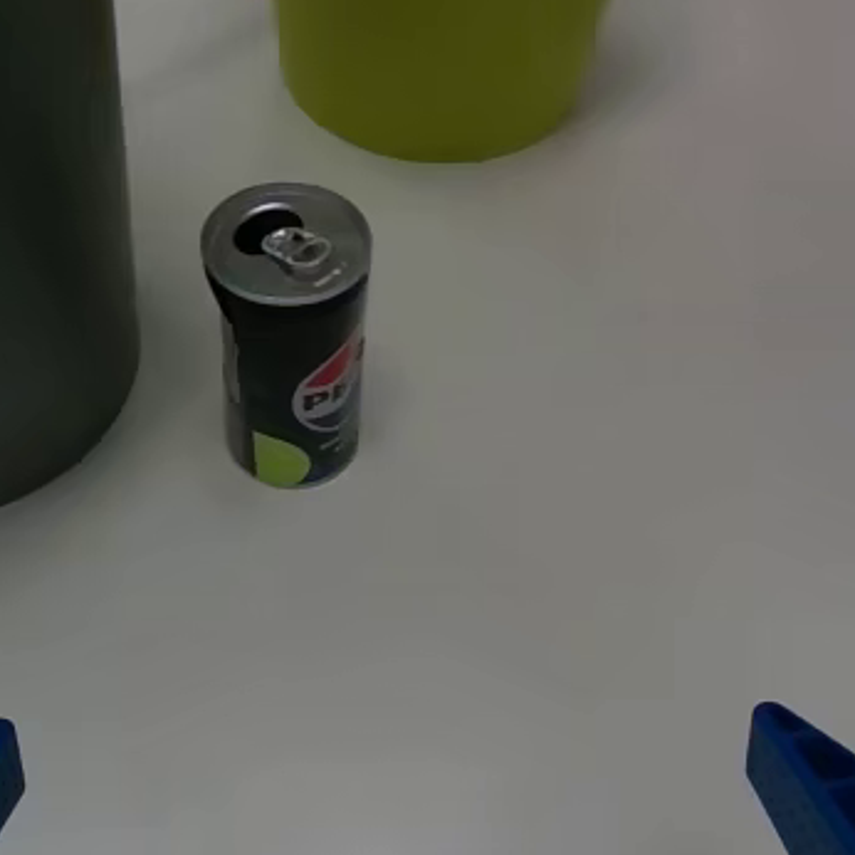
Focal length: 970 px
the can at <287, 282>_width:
4.4 centimetres
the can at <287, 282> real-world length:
11.0 centimetres
